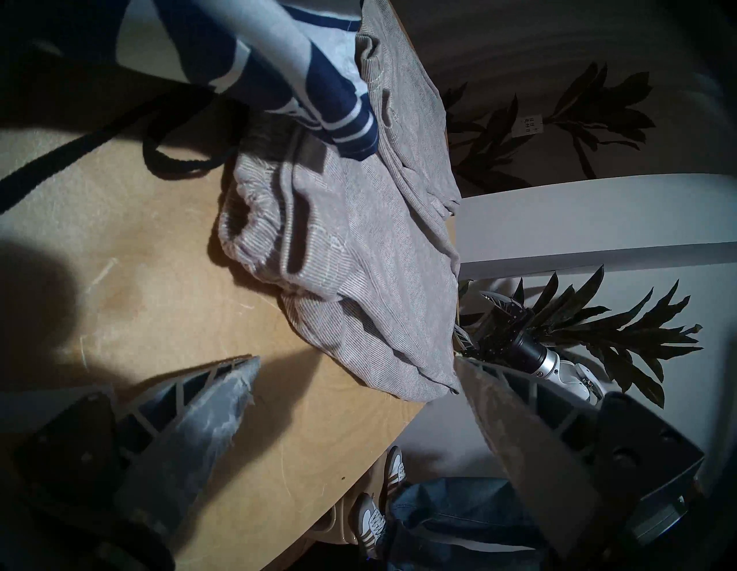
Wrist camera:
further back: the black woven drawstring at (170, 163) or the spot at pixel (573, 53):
The spot at pixel (573, 53)
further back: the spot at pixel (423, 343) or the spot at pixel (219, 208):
The spot at pixel (423, 343)
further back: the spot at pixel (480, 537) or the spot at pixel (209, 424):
The spot at pixel (480, 537)
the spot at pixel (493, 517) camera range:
0.703 metres
